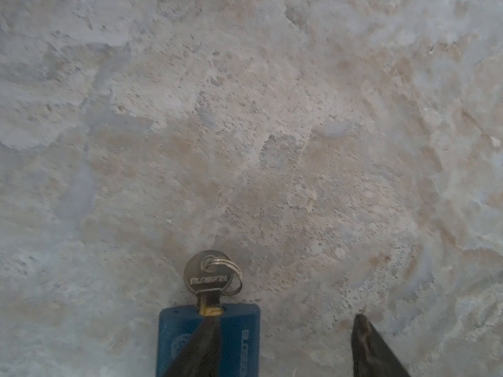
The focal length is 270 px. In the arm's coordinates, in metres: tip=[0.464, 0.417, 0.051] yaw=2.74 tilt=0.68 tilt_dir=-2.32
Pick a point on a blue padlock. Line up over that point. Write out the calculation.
Blue padlock: pixel (240, 352)
Going straight down, the gripper lands at: (265, 318)
Offset right in the picture ≈ -0.010 m
Offset up in the picture ≈ -0.010 m
Picture right, in the arm's axes = (cos(yaw), sin(yaw)) = (cos(2.74), sin(2.74)) = (-0.920, 0.391)
Picture up, in the arm's axes = (-sin(yaw), cos(yaw)) = (-0.391, -0.920)
Move = offset right × picture right + offset up × picture up = -0.010 × (-0.920, 0.391) + (-0.010) × (-0.391, -0.920) = (0.013, 0.005) m
Goal = tip + move = (0.464, 0.417) + (0.013, 0.005) = (0.477, 0.422) m
Length of the move = √(0.013² + 0.005²) = 0.014 m
Lined up already (within 0.02 m)? 0.014 < 0.02, so yes
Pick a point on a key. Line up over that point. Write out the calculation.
Key: pixel (206, 276)
Going straight down, the gripper lands at: (265, 318)
Offset right in the picture ≈ -0.024 m
Offset up in the picture ≈ 0.015 m
Picture right, in the arm's axes = (cos(yaw), sin(yaw)) = (cos(2.74), sin(2.74)) = (-0.920, 0.391)
Picture up, in the arm's axes = (-sin(yaw), cos(yaw)) = (-0.391, -0.920)
Move = offset right × picture right + offset up × picture up = -0.024 × (-0.920, 0.391) + 0.015 × (-0.391, -0.920) = (0.016, -0.023) m
Goal = tip + move = (0.464, 0.417) + (0.016, -0.023) = (0.480, 0.394) m
Length of the move = √(0.016² + (-0.023)²) = 0.028 m
Lined up already (within 0.02 m)? 0.028 ≥ 0.02, so no
